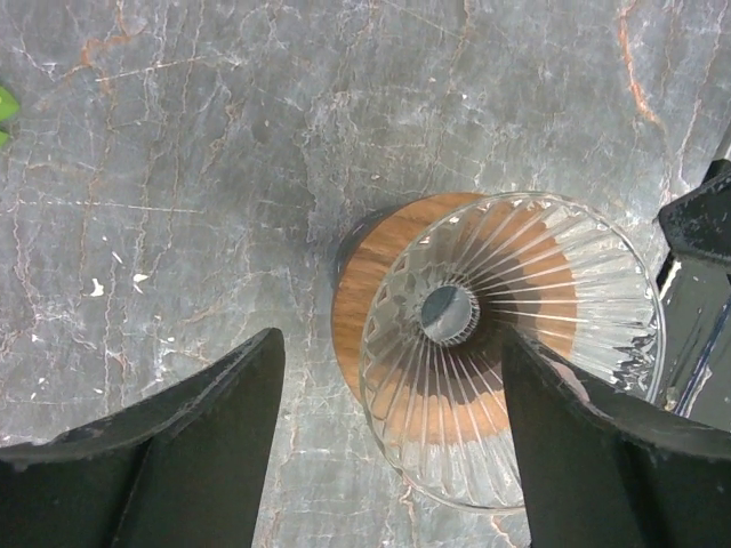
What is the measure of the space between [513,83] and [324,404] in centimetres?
25.0

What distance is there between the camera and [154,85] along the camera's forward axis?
298 millimetres

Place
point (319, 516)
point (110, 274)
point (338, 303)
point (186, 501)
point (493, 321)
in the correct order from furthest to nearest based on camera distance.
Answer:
1. point (319, 516)
2. point (110, 274)
3. point (493, 321)
4. point (338, 303)
5. point (186, 501)

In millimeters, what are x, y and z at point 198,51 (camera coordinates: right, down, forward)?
(-99, -132, 299)

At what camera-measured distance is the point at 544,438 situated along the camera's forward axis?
103 millimetres

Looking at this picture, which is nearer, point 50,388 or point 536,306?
point 536,306

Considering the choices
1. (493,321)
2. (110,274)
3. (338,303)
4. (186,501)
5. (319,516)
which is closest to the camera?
(186,501)

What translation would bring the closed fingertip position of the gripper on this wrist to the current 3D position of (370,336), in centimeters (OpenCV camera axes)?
(-0.6, 0.3, 2.7)

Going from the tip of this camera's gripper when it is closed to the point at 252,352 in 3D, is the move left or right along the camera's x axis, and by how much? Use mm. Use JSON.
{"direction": "left", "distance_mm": 35}

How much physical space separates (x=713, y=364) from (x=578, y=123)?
219 mm

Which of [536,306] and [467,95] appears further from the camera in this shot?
[467,95]

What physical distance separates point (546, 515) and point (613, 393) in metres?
0.03

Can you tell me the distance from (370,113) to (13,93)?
0.667 ft

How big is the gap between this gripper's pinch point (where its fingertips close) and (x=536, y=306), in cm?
7.1

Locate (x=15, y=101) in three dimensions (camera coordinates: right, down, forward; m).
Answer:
(-0.196, -0.097, 0.288)

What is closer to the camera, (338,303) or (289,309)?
(338,303)

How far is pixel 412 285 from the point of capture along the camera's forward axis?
185 millimetres

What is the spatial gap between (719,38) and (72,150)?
44.1 cm

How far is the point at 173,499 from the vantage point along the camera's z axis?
77 mm

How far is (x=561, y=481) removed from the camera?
93 mm

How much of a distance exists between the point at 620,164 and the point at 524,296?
0.21 m

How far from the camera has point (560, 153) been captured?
33.6 centimetres

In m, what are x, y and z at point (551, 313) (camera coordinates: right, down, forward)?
(0.072, 0.015, 0.187)

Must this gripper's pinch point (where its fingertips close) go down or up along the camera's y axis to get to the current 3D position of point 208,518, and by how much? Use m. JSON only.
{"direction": "down", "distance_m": 0.025}

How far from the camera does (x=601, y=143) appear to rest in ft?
1.11

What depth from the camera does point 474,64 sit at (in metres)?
0.32

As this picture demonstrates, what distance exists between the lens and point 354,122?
0.32 meters
